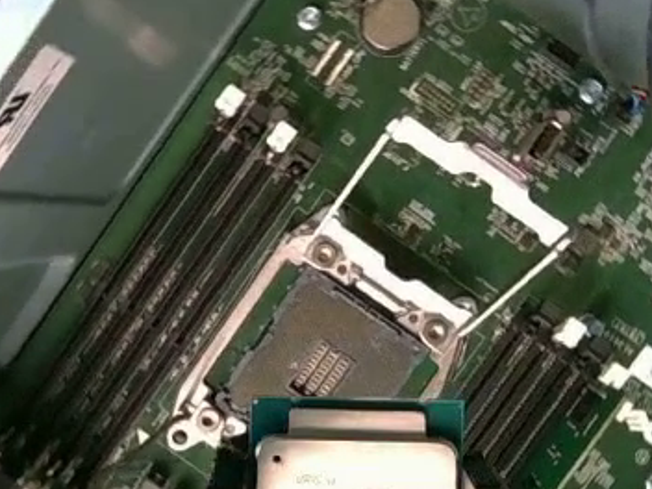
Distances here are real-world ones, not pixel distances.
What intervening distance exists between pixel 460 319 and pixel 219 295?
0.082 meters

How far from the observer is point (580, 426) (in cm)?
23.9

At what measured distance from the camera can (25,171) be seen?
0.168 meters

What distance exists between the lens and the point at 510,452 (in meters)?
0.259

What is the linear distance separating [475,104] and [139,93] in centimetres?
11.6

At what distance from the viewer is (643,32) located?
0.270 m

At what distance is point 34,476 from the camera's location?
0.820 feet

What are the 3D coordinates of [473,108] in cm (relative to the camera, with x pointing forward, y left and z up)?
(25.7, -5.1, 4.8)

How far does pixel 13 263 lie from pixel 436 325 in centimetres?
13.5

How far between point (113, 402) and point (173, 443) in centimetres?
2.6

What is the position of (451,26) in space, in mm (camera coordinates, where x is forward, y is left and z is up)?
(255, -44, 76)

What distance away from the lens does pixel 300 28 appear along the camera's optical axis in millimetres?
255

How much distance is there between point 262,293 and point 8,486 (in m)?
0.107

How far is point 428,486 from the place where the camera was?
0.149m

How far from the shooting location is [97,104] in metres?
0.182

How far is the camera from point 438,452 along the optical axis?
0.149 metres

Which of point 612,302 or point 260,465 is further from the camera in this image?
point 612,302

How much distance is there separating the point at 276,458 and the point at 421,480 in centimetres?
3.0

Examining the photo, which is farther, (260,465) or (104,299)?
(104,299)

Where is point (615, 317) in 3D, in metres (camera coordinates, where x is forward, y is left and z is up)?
(0.260, -0.102, -0.026)

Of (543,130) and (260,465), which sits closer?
(260,465)
